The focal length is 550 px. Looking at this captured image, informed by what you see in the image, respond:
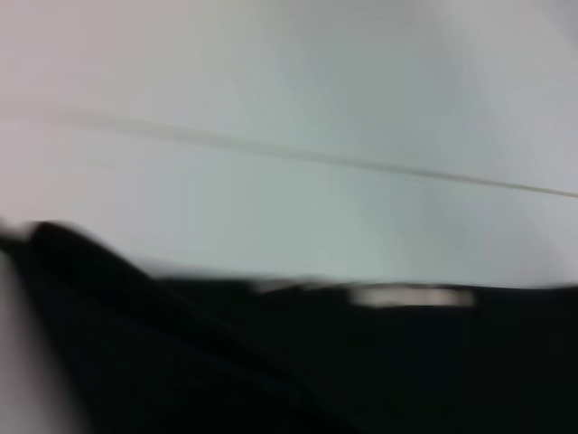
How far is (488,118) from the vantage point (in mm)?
721

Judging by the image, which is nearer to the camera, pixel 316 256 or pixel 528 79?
pixel 316 256

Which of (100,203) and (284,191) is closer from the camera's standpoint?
(100,203)

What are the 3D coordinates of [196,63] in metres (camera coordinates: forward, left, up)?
(0.482, 0.075, 0.136)

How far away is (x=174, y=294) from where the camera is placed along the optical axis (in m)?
0.330

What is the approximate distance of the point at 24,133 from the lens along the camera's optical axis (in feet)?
1.156

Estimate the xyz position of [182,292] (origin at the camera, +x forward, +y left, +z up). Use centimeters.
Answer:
(33.4, 6.1, -4.4)

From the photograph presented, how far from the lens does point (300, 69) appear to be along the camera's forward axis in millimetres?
563

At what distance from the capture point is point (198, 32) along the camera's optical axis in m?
0.513

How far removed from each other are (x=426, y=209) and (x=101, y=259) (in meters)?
0.317

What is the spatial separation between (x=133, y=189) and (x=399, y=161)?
0.286 metres

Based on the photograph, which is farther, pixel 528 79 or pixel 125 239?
pixel 528 79

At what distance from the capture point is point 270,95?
0.508 m

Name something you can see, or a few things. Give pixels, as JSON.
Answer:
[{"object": "shirt", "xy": [361, 362]}]

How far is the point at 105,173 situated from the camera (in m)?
0.364

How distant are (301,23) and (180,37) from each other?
0.182 metres

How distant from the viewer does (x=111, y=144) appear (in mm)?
381

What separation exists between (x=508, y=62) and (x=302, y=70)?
48.6cm
